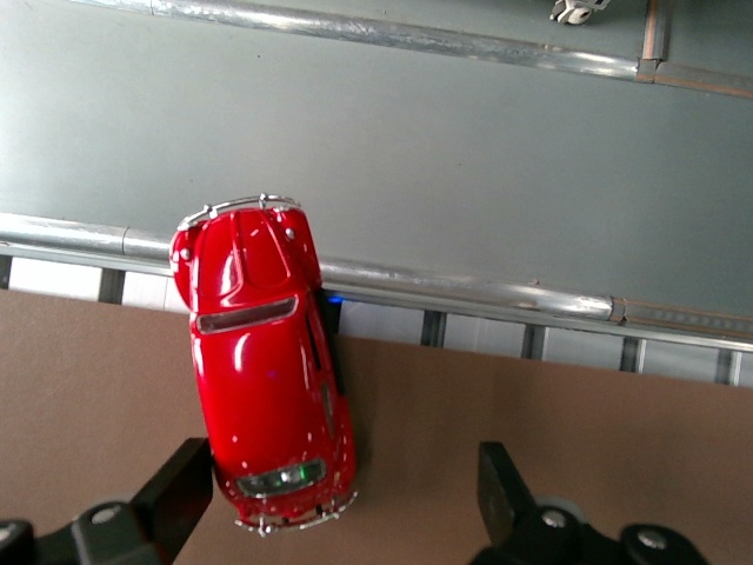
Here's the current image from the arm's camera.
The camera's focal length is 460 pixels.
Q: What is the two-direction offset between the gripper axis and the red beetle toy at (268, 366)? Measure in m.
A: Left: 0.021 metres, then up: 0.041 metres
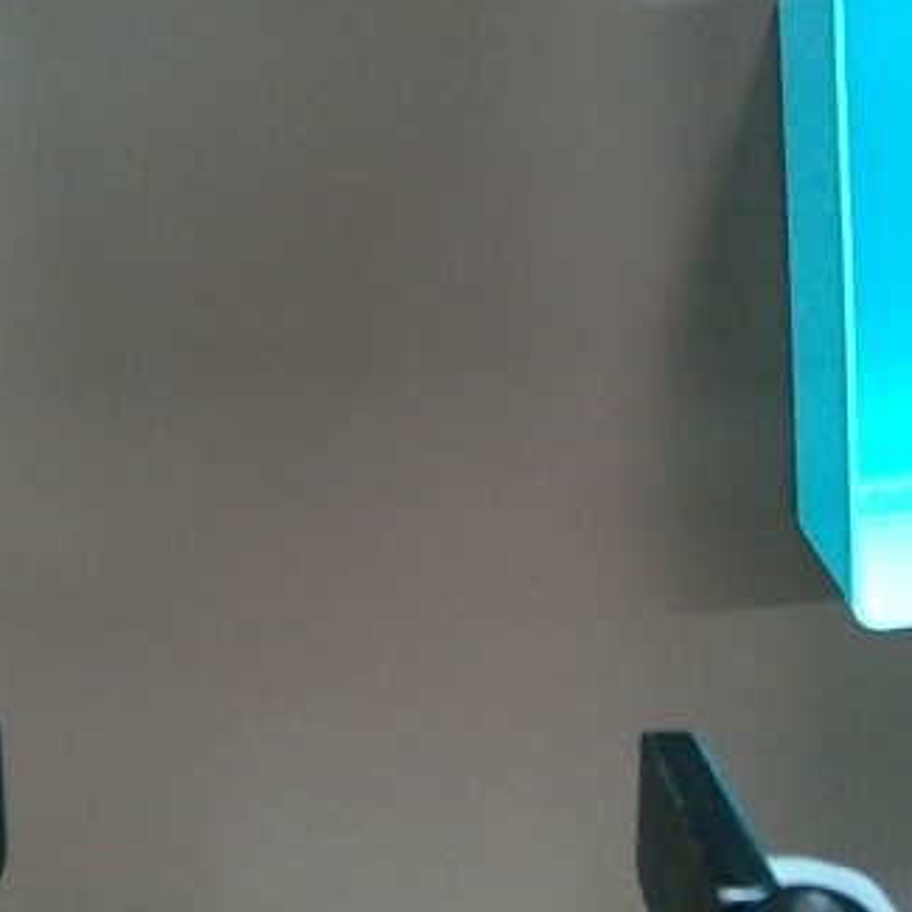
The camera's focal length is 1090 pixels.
Q: What is the two-direction offset between the gripper axis and the box at (820, 326)? Measure in m.
A: Right: 0.218 metres, then up: 0.032 metres
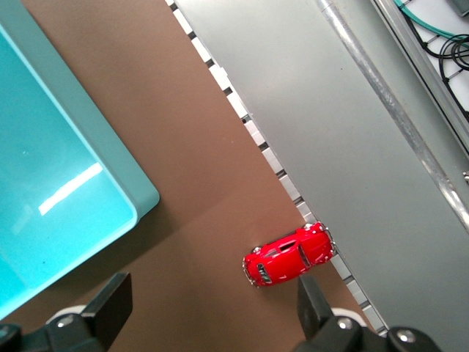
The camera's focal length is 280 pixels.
Q: What is the two-direction offset between the gripper axis and the blue box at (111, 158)? Measure in m.
A: Left: 0.113 metres, then up: 0.065 metres
